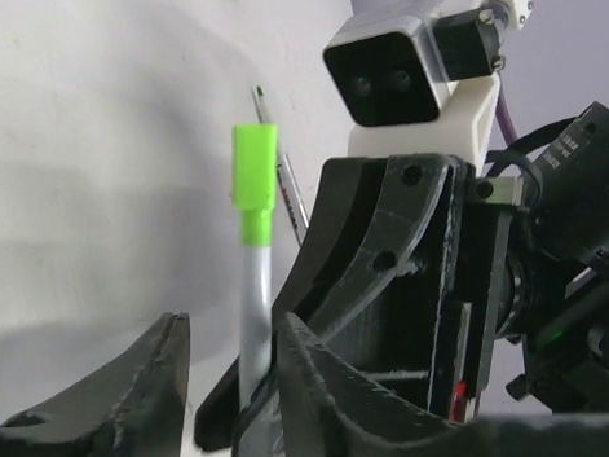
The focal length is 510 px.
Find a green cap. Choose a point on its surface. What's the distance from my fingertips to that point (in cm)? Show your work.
Where the fingertips would meet: pixel (232, 324), depth: about 14.9 cm
Green cap: pixel (255, 140), depth: about 14.3 cm
Ahead = object depth - fingertip depth = 14.3 - 14.9 = -0.6 cm
Right of the fingertips: about 0.6 cm
Down from the fingertips: about -5.2 cm
Straight-line distance = sqrt(ahead^2 + right^2 + down^2) = sqrt((-0.6)^2 + 0.6^2 + (-5.2)^2) = 5.3 cm
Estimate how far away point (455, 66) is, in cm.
18.7
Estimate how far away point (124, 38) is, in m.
0.23
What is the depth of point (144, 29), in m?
0.24
